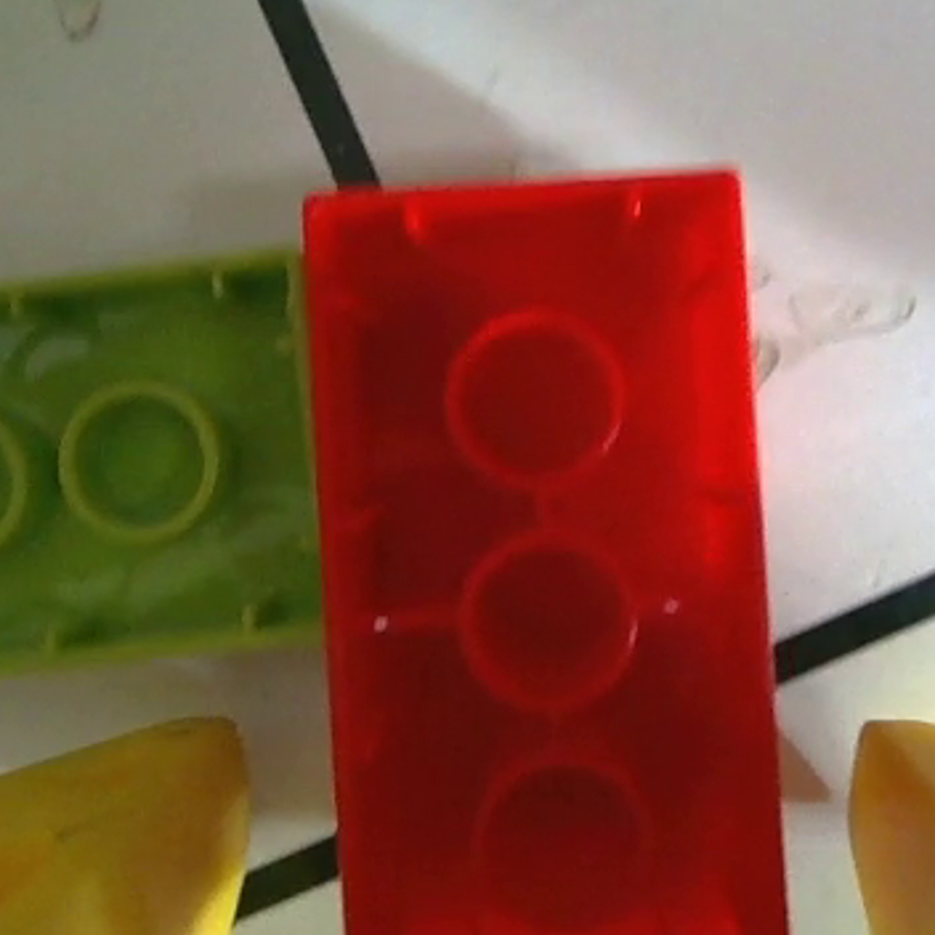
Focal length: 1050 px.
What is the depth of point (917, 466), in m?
0.097
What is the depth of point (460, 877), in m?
0.084
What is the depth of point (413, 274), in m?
0.083
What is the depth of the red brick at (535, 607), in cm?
8.2
